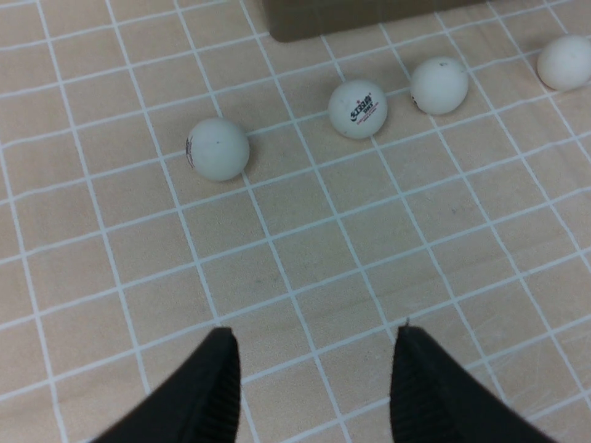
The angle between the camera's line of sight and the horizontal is 66°.
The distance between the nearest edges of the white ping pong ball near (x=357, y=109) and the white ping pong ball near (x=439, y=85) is 2.8 cm.
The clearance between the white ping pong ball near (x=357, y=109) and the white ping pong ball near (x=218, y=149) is 5.9 cm.
